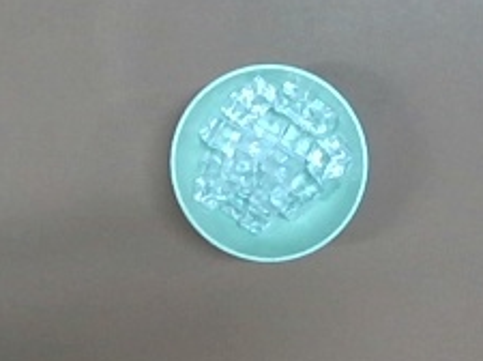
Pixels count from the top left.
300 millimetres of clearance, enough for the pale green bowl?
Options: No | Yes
Yes
